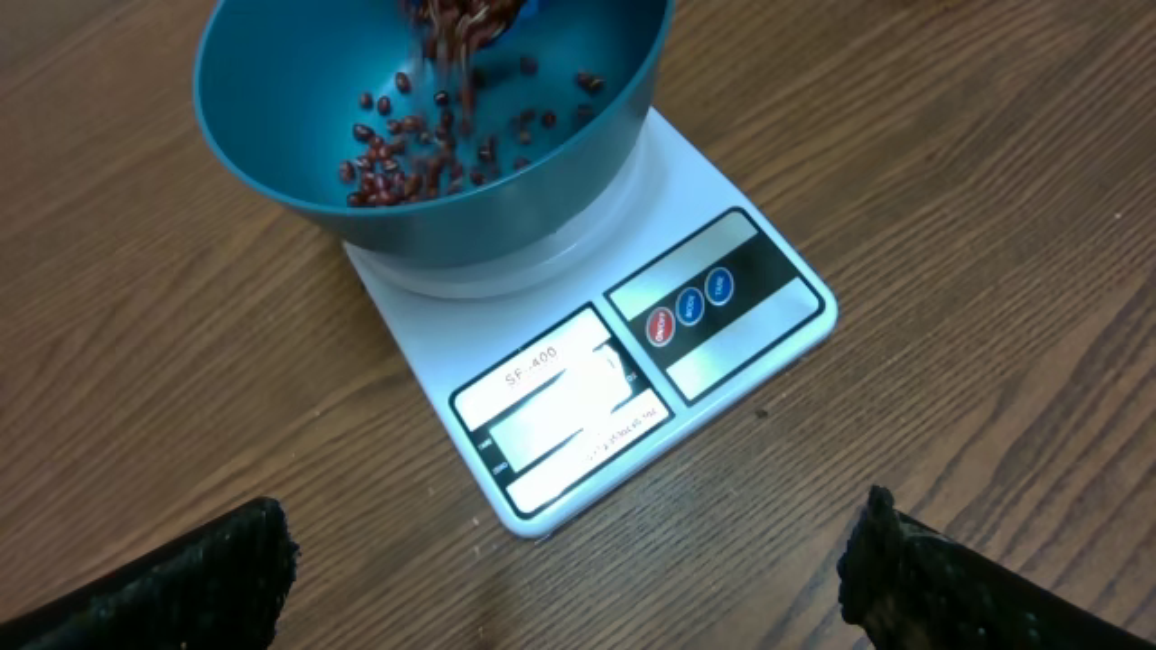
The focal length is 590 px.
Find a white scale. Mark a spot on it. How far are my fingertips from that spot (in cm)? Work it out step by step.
Where the fingertips would meet: at (573, 534), depth ≈ 9.5 cm
White scale: at (587, 343), depth ≈ 22.8 cm
Forward = object depth - fingertip depth = 22.8 - 9.5 = 13.3 cm
Right of the fingertips ≈ 0.4 cm
Down from the fingertips ≈ -2.7 cm
Total distance = sqrt(forward^2 + right^2 + down^2) = sqrt(13.3^2 + 0.4^2 + (-2.7)^2) = 13.6 cm
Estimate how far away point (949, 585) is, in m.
0.073
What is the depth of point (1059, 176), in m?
0.251
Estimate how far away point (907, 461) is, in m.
0.214
